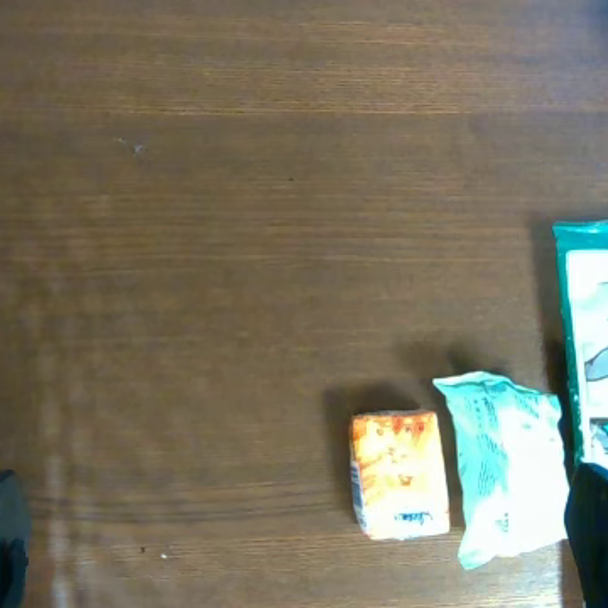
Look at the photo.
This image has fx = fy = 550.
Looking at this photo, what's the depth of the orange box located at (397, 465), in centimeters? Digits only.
33.5

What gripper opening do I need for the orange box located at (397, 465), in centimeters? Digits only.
5.7

